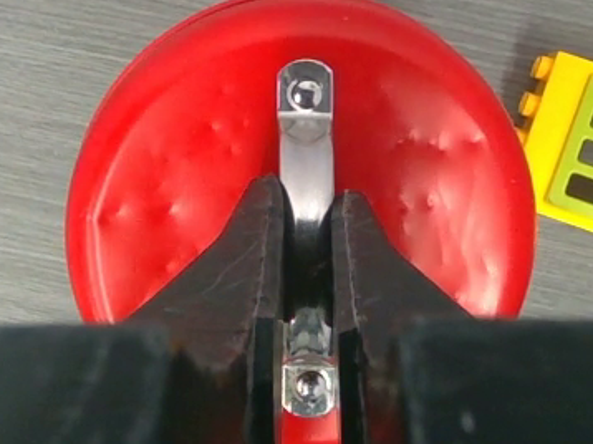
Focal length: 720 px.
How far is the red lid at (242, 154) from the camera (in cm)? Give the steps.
Real span ≈ 9.4 cm
Endpoints: (81, 157), (521, 151)
Span in the image = √((521 - 81)² + (157 - 151)²) = 440 px
Depth = focal length × real span / span in the image = 720 × 9.4 / 440 = 15.4 cm
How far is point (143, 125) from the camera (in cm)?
15.1
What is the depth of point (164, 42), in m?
0.16
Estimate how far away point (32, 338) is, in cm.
3.4
